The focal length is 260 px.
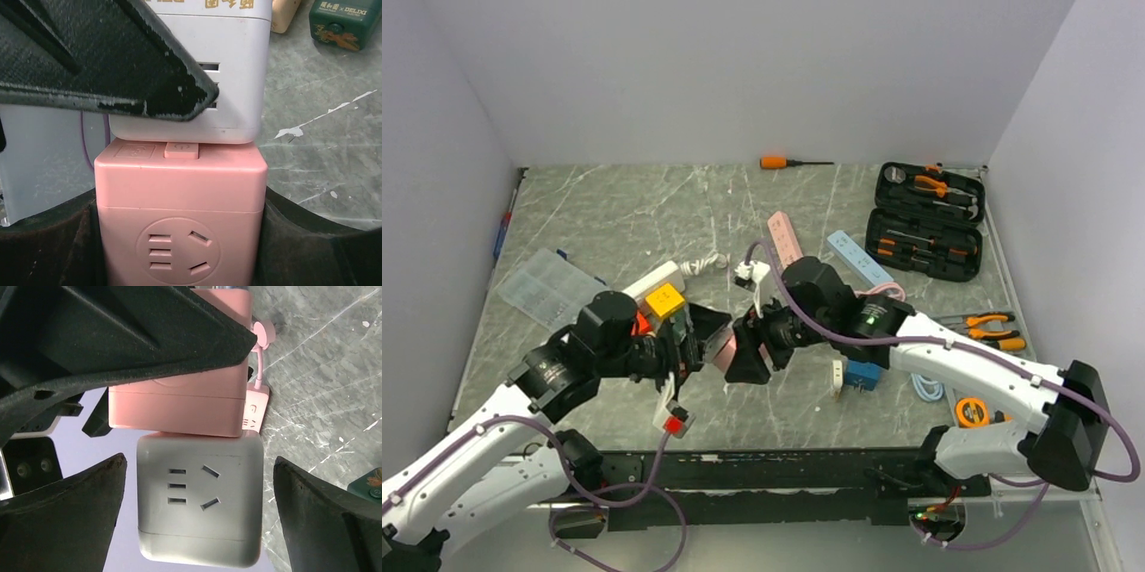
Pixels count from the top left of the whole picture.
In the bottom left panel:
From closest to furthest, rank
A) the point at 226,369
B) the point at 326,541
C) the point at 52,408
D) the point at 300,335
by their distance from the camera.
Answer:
1. the point at 326,541
2. the point at 226,369
3. the point at 52,408
4. the point at 300,335

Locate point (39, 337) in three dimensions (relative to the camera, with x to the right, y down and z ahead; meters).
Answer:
(-0.060, -0.037, 0.107)

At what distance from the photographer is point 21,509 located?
2.96 inches

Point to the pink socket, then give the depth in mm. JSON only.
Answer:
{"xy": [179, 405], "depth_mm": 107}

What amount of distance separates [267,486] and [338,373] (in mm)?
321

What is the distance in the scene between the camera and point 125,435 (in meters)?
0.785

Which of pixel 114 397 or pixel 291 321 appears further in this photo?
pixel 291 321

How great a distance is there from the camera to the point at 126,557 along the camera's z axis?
0.631 m

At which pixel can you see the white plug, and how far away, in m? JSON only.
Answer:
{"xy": [200, 507], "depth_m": 0.109}

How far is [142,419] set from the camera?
0.111 metres

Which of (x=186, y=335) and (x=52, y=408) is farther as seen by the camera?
(x=52, y=408)

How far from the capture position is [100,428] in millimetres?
185

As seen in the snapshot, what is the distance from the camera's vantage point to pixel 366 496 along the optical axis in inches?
9.42

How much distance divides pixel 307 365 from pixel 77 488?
1.110 ft

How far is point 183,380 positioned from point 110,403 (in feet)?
0.112

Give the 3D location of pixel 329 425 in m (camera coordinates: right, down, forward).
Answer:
(0.188, -0.004, 0.336)

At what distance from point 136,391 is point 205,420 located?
0.031 m

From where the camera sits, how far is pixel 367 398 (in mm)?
272

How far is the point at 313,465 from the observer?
1.282 ft
